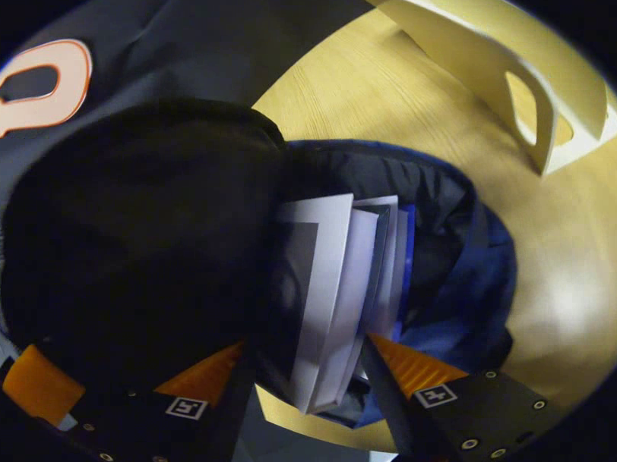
What is the distance between the camera and the point at x=475, y=114?
(A) 0.04 metres (B) 0.07 metres (C) 0.10 metres (D) 0.15 metres
D
Quick one: depth of the point at x=338, y=133?
(A) 0.13 metres (B) 0.27 metres
B
what's the real distance the point at x=475, y=114 to the point at x=224, y=67
(A) 0.16 metres (B) 0.10 metres (C) 0.26 metres (D) 0.41 metres
D
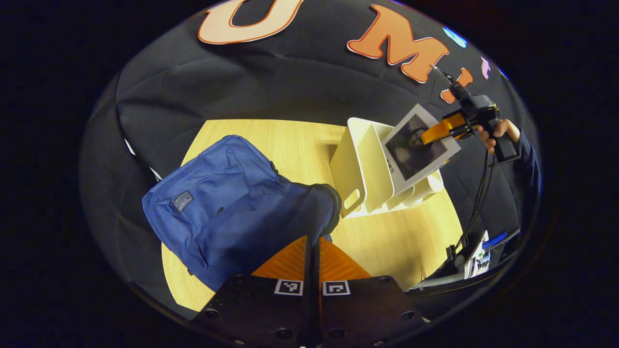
What is the distance between the camera and the point at x=274, y=288?
(A) 0.06 metres (B) 0.09 metres (C) 0.13 metres (D) 0.04 metres
A
Quick one: depth of the point at x=296, y=156?
(A) 0.51 metres (B) 0.89 metres
A
what's the real distance the point at x=272, y=199 to the point at x=296, y=156
(A) 0.43 metres (B) 0.26 metres
B
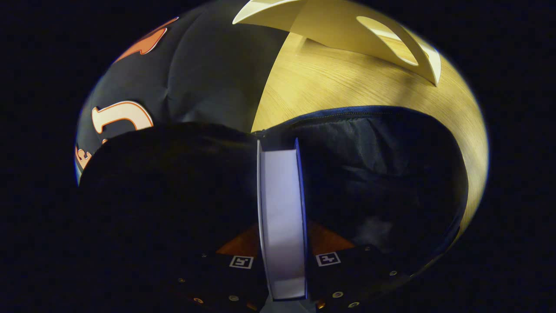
What is the distance between the camera and the point at x=204, y=119?
(A) 0.37 metres (B) 0.73 metres
A
Quick one: depth of the point at x=327, y=101?
(A) 1.48 metres (B) 0.38 metres (C) 0.19 metres (D) 0.75 metres
C
what's the real distance the point at x=327, y=101 to the point at x=331, y=81
(A) 0.08 metres (B) 0.04 metres
B
